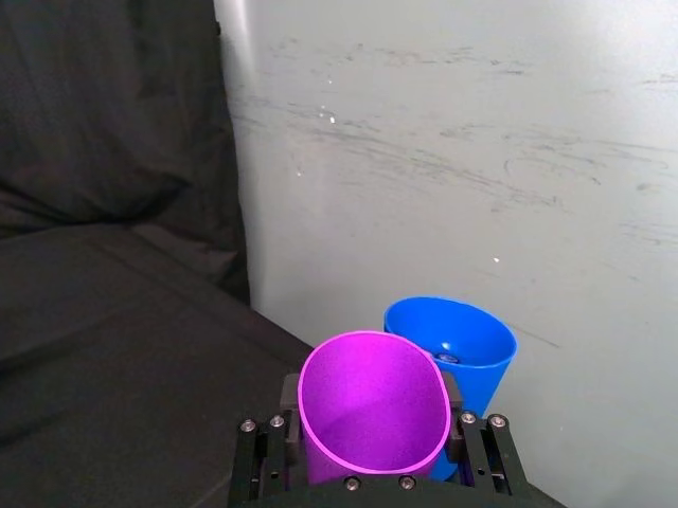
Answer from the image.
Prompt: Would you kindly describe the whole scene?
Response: Two open, empty-handled-free cups, one purple and one blue, sit close together at the bottom of the view, with the black gripper around the purple one. Dark fabric covers the left side, and a pale grey surface with scuffs and scratches fills the right.

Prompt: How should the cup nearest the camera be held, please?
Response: Gently by its sides, without squeezing hard.

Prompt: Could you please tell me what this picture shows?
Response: A black gripper is at a bright purple cup, with a blue cup just behind it, near a scuffed grey surface and some black fabric.

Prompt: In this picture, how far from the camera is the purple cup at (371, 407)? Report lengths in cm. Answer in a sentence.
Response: The purple cup at (371, 407) appears at a camera distance of 17.2 centimetres.

